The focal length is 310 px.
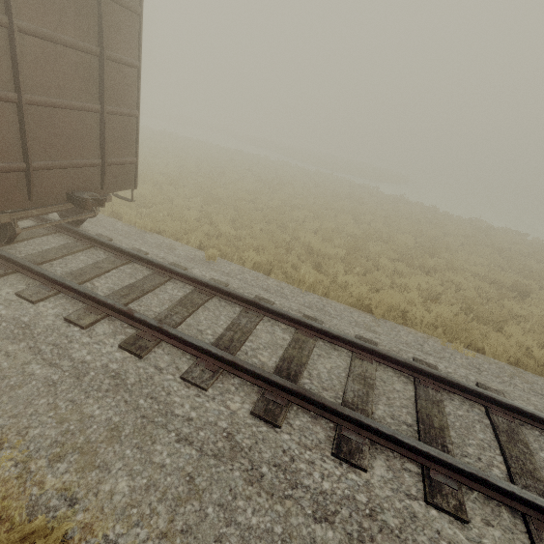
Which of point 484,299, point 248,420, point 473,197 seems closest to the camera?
point 248,420

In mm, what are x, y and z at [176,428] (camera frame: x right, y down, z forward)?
(-1070, 1740, 3421)

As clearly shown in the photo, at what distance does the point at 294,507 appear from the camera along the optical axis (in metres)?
3.04

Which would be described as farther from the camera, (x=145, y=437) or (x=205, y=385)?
(x=205, y=385)

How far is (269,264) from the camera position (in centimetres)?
831

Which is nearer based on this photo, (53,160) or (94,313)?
(94,313)

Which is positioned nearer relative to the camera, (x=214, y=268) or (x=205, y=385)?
(x=205, y=385)

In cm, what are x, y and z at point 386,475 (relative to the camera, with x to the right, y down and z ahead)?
(122, 219, 340)

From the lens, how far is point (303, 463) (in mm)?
3320

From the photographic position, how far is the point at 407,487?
3.35m

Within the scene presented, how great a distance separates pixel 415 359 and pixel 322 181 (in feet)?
64.4

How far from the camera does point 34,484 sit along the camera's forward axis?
108 inches

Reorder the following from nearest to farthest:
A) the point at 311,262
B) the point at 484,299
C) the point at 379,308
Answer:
the point at 379,308 → the point at 311,262 → the point at 484,299

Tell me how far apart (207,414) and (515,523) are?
11.0ft

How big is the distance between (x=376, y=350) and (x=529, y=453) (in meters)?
2.13

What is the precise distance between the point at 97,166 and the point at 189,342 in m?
4.02

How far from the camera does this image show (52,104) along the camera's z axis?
4582mm

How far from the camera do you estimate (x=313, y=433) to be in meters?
3.65

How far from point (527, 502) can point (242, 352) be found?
140 inches

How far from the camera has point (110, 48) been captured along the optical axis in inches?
205

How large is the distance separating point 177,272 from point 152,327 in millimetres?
1641

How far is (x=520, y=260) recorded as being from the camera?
14755mm
